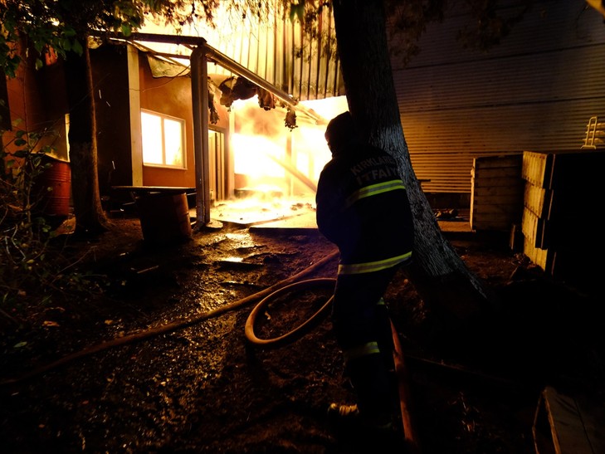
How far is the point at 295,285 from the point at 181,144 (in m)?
9.45

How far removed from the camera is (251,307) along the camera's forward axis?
12.3 feet

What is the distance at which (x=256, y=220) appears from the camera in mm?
7484

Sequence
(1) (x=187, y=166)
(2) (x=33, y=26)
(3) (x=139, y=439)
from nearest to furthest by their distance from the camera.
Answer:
(3) (x=139, y=439)
(2) (x=33, y=26)
(1) (x=187, y=166)

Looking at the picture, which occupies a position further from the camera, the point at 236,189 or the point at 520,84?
the point at 236,189

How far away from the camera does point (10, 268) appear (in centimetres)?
305

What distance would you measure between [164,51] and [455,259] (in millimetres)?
10439

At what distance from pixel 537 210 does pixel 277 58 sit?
8.28 m

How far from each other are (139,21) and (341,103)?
10.4 meters

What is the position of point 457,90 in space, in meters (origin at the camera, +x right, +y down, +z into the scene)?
(4.12, -3.64, 7.61)

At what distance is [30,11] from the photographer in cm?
320

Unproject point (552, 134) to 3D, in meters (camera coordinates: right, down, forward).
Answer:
(6.11, -2.26, 6.99)

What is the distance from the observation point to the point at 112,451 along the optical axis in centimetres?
193

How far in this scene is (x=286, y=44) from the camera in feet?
28.7

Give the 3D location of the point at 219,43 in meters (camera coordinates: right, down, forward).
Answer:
(-2.55, -5.62, 8.86)

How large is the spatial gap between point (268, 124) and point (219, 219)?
29.1 feet

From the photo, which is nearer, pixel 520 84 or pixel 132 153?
pixel 520 84

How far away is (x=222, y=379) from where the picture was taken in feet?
8.40

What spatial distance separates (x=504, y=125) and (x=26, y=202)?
31.4 feet

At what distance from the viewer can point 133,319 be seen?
3454mm

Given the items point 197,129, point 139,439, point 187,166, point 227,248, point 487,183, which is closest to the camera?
point 139,439

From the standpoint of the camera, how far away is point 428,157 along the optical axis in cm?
817

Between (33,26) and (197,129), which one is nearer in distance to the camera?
(33,26)
